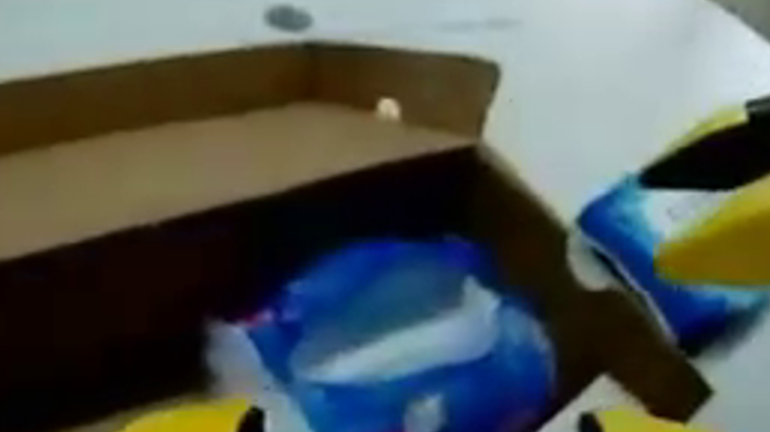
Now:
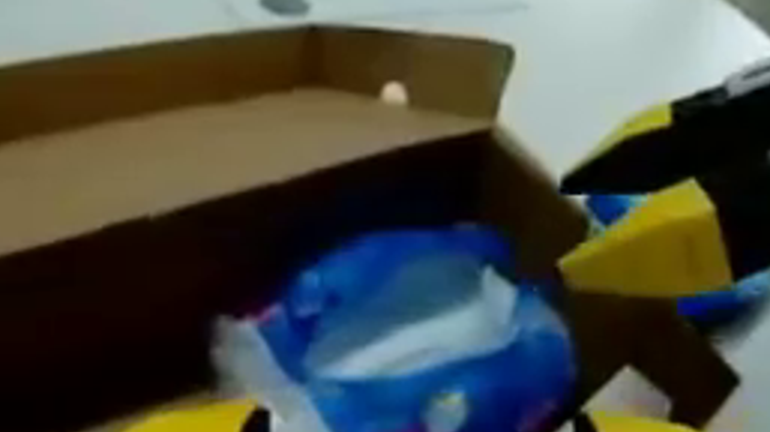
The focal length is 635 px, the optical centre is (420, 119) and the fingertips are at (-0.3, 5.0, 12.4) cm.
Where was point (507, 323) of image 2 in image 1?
[487, 333]
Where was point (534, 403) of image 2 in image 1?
[512, 410]
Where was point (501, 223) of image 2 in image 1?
[485, 236]
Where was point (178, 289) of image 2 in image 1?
[173, 293]
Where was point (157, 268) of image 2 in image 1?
[154, 273]
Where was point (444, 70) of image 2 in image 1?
[435, 87]
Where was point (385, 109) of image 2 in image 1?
[377, 124]
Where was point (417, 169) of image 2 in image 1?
[405, 183]
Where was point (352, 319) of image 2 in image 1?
[337, 326]
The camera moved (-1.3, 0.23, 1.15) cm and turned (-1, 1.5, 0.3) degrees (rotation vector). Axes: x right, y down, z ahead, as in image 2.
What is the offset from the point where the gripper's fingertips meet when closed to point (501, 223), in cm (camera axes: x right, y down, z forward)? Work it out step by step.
Match in image 1: (485, 236)
Lens distortion: small
With the camera's turn undone = (485, 236) rotated by (1, -1.5, -0.3) degrees = (469, 224)
Disparity in x = 469 - 501 = -32 px
Pixels from centre = 469 - 420 = 49 px
Depth = (focal length * move right - pixels from centre * move ahead) / disparity = (635 * (-1.3) - 49 * 1.15) / (-32) = (-825.5 - 56.35) / (-32) = -881.85 / (-32) = 27.6 cm
Right of the camera = (x - centre x) * depth / focal length = (501 - 420) * 27.6 / 635 = 3.5 cm
Down from the camera = (y - centre y) * depth / focal length = (223 - 119) * 27.6 / 635 = 4.5 cm
Offset = (right, down, depth) - fingertips = (3.5, 4.5, 27.6) - (-0.3, 5.0, 12.4) = (3.8, -0.5, 15.2) cm
If I closed now, would that point be between the fingertips? no
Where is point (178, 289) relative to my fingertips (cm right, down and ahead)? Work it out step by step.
Match in image 1: (173, 293)
Lens distortion: too large to triangulate
Estimated depth ~ 21.0 cm
Right of the camera ~ -8.7 cm
Down from the camera ~ 6.1 cm
Offset = (right, down, depth) - fingertips = (-8.7, 6.1, 21.0) - (-0.3, 5.0, 12.4) = (-8.4, 1.1, 8.6) cm
If I closed now, would that point be between the fingertips? no
